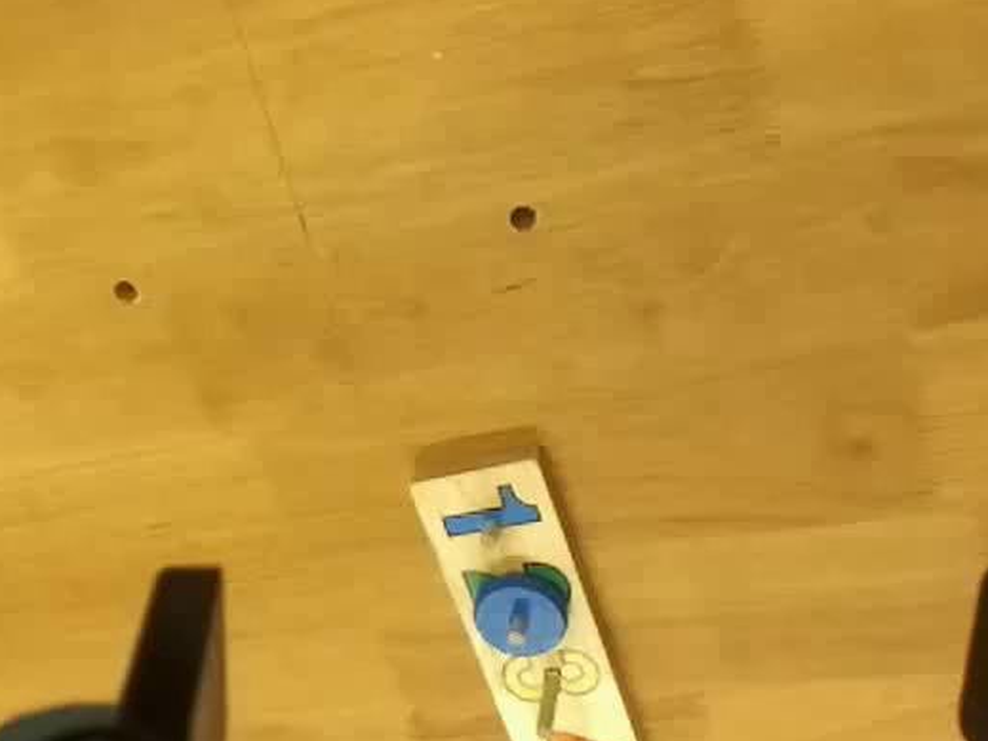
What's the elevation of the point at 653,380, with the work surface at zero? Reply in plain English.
Measured up from the work surface, the point at 653,380 is at 0.0 inches.
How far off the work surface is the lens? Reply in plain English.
The lens's height over the work surface is 18.1 inches.
